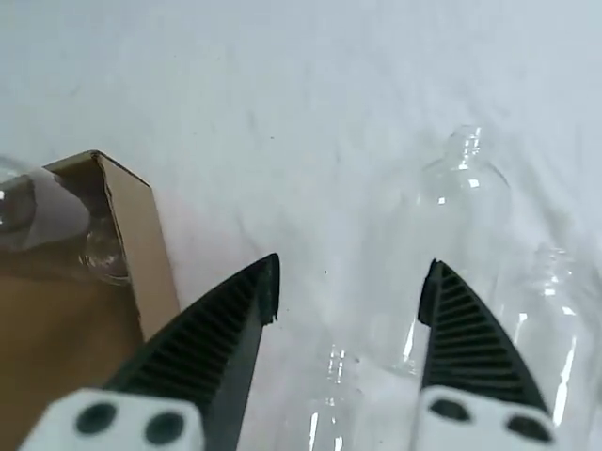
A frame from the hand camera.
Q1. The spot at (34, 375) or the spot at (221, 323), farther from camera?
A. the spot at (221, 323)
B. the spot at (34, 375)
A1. B.

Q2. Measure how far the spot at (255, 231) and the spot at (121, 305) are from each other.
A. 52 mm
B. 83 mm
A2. B.

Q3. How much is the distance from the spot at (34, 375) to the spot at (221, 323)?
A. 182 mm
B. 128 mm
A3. A.

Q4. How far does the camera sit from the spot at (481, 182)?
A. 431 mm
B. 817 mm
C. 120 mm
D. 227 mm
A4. D.

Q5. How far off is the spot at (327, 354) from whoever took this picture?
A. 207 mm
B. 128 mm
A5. A.

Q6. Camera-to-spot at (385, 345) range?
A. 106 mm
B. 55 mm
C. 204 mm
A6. C.

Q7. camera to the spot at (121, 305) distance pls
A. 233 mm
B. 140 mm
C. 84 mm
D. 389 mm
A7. A.

